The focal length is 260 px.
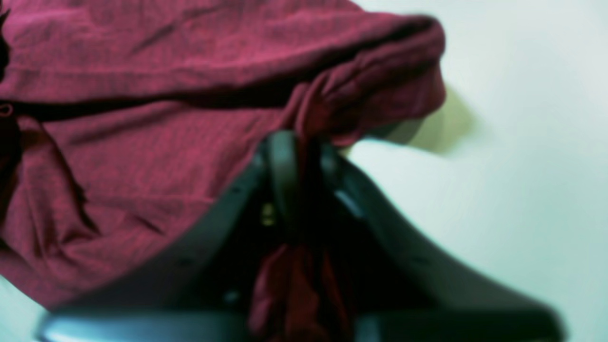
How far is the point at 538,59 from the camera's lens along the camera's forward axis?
0.099 m

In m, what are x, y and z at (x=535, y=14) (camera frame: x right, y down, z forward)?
(0.091, -0.062, 0.101)

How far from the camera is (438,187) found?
0.102 meters

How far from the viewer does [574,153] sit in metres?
0.094

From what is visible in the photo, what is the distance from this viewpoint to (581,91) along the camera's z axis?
95 mm

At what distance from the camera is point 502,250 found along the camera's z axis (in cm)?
9.6

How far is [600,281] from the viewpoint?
0.089 m

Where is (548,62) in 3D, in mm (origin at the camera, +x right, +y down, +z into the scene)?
(94, -42, 98)

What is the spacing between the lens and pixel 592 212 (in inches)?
3.60

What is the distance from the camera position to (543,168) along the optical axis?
0.314 ft

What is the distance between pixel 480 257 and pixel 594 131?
0.203 ft

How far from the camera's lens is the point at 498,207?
0.320 ft

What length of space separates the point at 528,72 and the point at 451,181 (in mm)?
51

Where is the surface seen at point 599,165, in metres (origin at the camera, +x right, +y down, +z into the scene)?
(0.106, -0.002, 0.092)

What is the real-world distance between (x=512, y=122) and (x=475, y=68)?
25 mm

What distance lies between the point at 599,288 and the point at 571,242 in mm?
18

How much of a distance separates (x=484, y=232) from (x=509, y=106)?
50 mm

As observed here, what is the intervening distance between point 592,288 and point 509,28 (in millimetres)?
101
